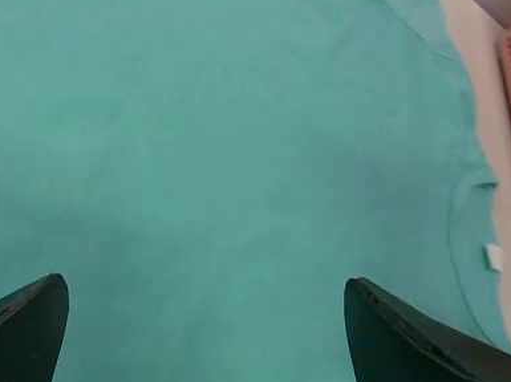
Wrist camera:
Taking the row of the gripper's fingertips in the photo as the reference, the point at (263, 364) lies below it.
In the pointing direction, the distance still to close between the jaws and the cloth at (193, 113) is 162 millimeters.
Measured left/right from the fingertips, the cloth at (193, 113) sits 16 millimeters to the left.
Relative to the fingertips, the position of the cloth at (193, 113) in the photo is higher.
